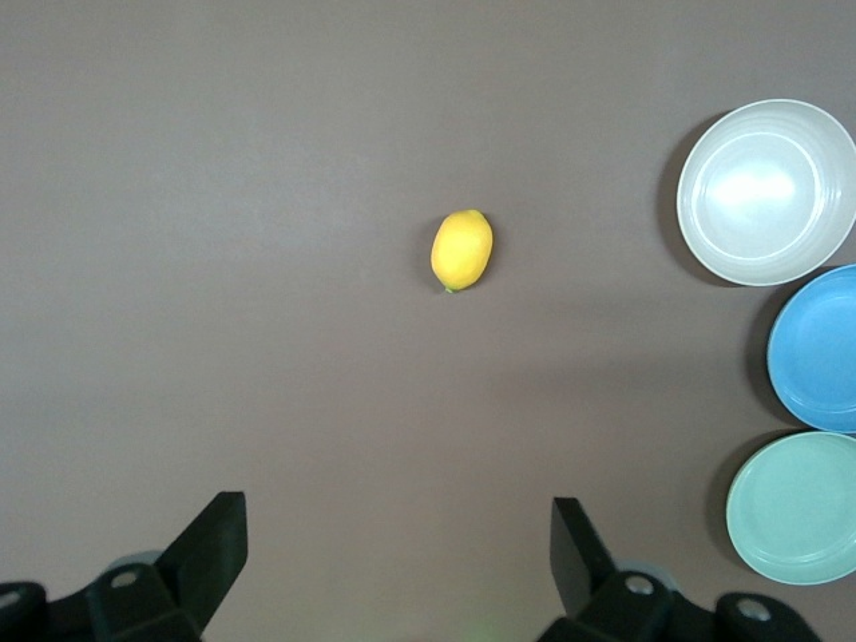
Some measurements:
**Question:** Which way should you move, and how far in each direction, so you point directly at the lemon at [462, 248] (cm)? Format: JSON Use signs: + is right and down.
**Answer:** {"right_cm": 4.1, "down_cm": -11.0}

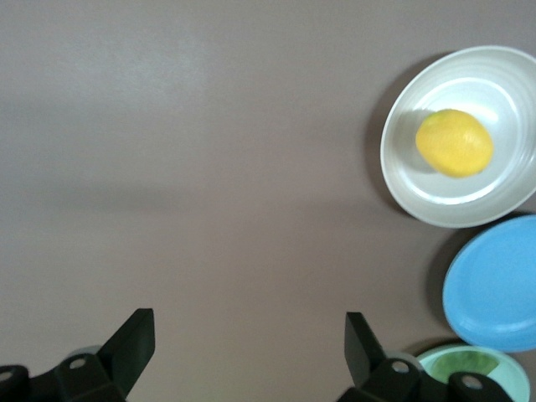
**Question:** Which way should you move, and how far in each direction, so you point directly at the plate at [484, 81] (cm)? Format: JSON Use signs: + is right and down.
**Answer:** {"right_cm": 24.3, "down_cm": -17.9}

